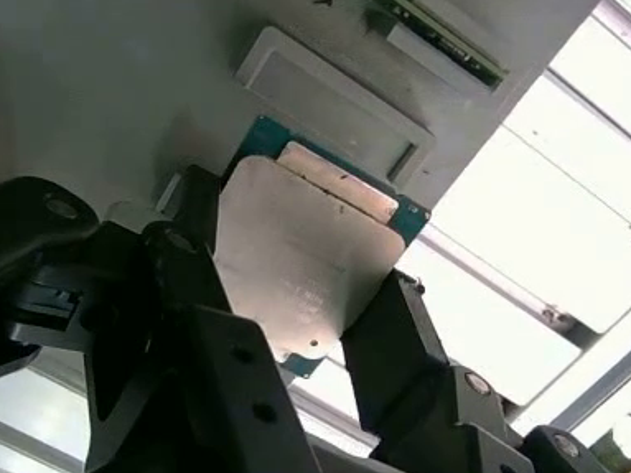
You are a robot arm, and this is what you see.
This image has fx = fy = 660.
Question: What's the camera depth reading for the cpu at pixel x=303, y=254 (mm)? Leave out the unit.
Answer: 148

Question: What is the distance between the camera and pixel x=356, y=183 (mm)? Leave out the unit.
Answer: 145

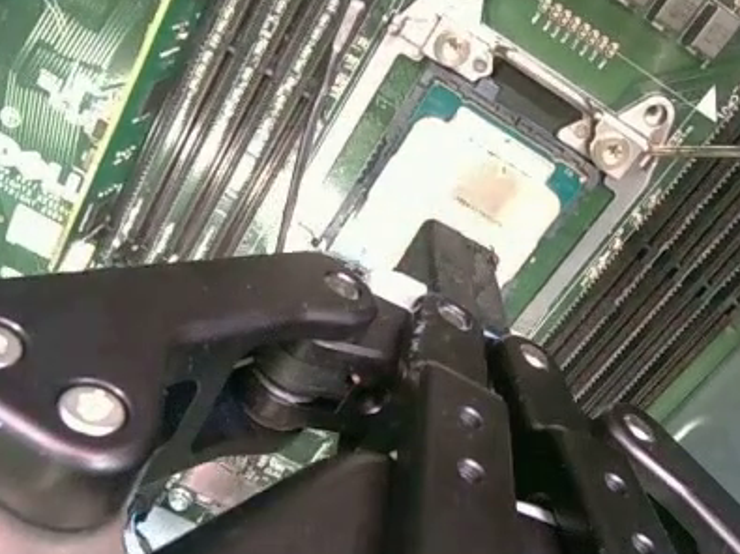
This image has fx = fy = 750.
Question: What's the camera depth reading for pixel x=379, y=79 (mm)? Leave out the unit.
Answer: 184

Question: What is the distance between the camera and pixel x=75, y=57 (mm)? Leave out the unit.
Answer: 189

